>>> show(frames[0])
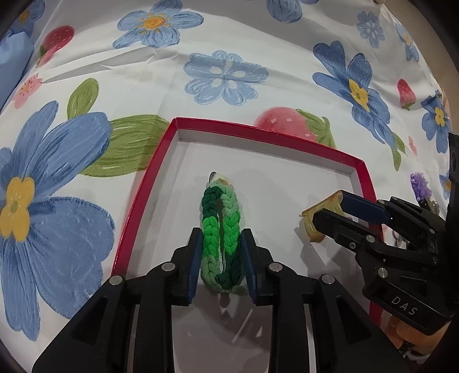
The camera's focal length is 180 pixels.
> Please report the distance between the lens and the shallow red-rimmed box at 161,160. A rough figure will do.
14 centimeters
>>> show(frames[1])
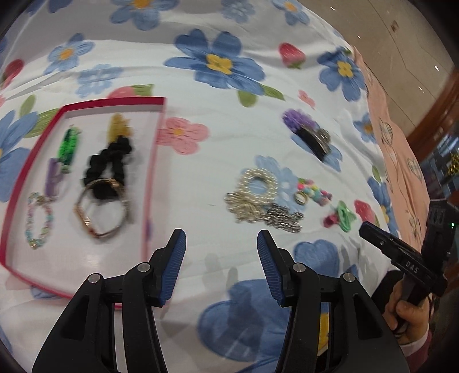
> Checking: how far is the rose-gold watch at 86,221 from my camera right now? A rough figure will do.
13 centimeters
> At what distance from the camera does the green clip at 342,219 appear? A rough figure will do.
25 centimeters
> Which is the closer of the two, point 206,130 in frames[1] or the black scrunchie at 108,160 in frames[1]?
The black scrunchie at 108,160 in frames[1]
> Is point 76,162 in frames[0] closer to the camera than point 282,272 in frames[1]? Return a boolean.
False
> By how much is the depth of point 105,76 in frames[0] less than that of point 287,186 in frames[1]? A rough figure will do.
10 centimeters
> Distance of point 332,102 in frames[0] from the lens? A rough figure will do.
22 centimeters
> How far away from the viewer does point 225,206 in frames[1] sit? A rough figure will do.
21 centimeters
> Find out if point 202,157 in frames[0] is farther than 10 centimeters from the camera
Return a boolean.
True
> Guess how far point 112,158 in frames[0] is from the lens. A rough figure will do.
13 centimeters
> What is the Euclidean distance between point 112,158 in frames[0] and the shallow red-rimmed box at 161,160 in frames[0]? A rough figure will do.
5 centimeters
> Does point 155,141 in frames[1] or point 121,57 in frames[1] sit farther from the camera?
Point 121,57 in frames[1]
